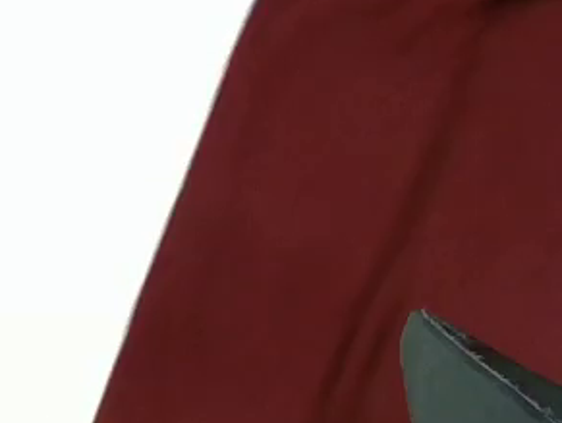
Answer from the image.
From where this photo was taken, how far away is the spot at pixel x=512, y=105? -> It's about 37.2 centimetres away.
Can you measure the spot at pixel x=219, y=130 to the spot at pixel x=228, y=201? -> Looks like 3.9 centimetres.
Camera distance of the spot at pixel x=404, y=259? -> The camera is 37.6 centimetres from the spot at pixel x=404, y=259.
